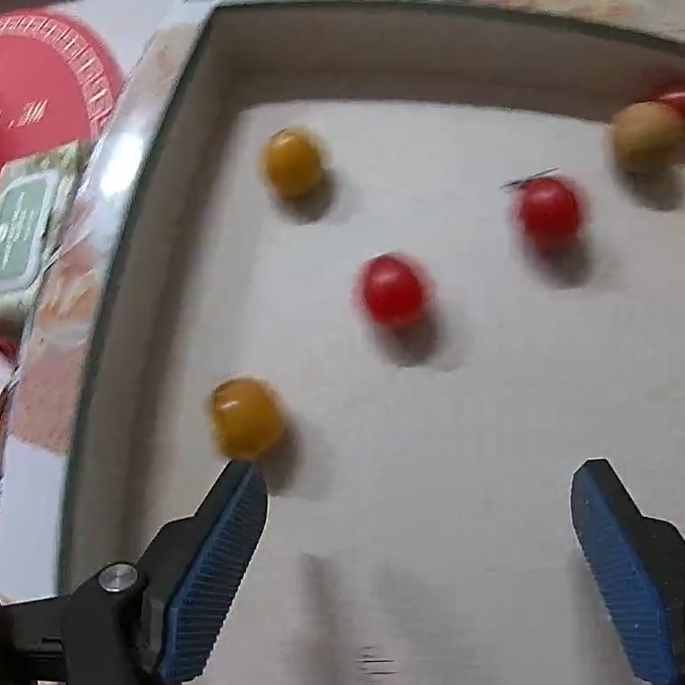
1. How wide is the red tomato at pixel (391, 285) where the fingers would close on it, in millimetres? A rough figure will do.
18 mm.
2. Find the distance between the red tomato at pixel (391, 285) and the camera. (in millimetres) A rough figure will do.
149 mm.
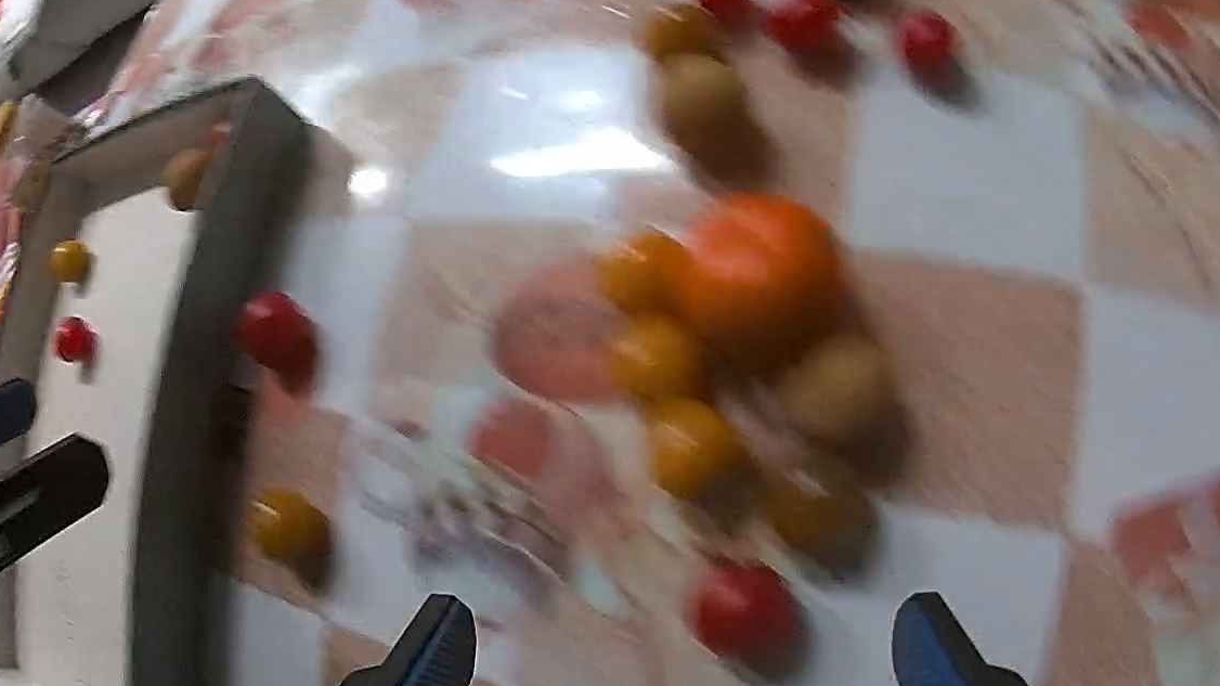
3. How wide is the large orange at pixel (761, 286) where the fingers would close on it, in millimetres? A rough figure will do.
36 mm.
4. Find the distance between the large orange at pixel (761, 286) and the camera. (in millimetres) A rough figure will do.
132 mm.
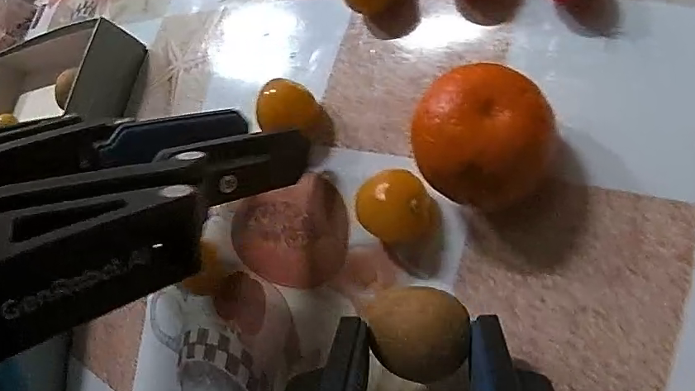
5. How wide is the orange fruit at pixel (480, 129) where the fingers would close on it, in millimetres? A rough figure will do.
37 mm.
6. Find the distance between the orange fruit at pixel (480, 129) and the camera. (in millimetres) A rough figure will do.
121 mm.
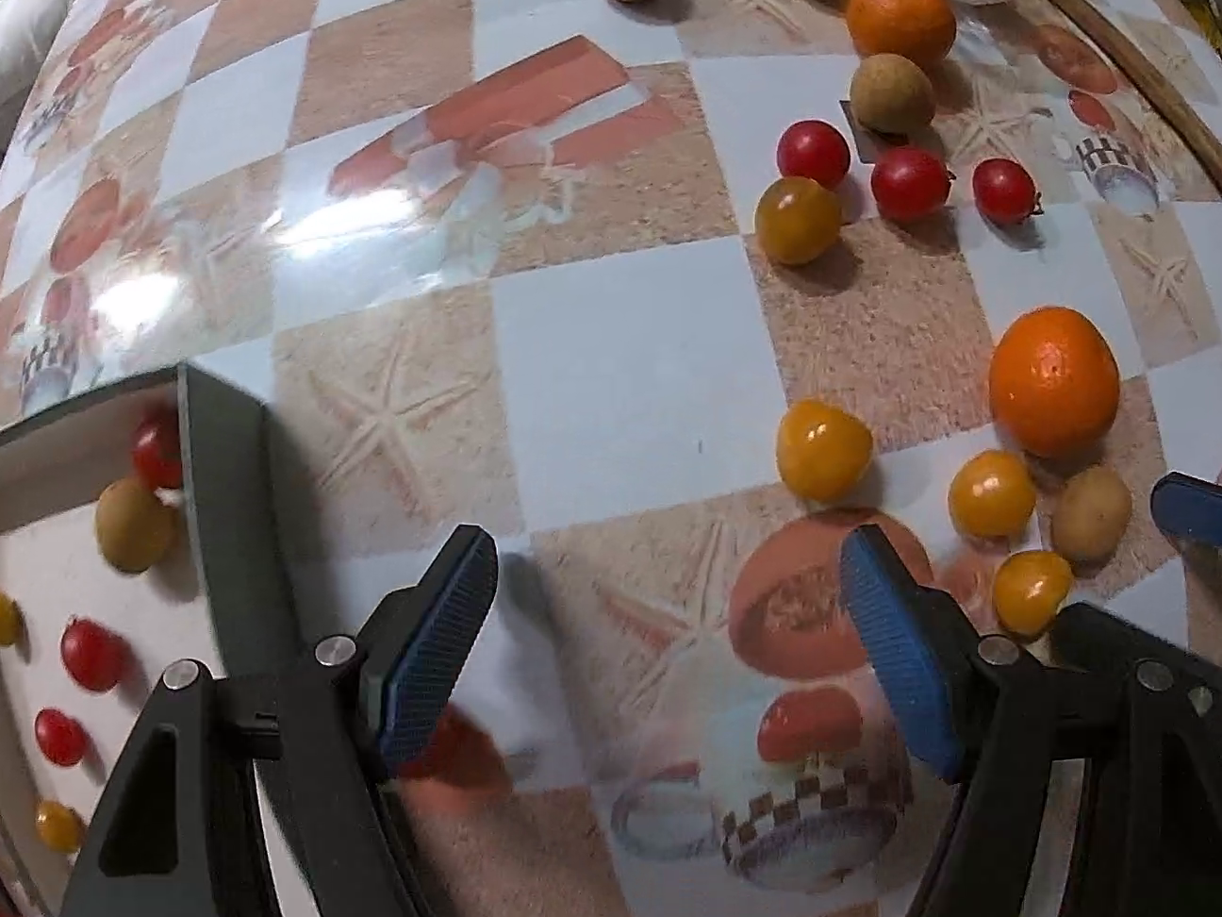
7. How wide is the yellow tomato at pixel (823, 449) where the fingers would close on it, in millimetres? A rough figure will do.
21 mm.
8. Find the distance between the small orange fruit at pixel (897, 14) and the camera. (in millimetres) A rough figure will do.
145 mm.
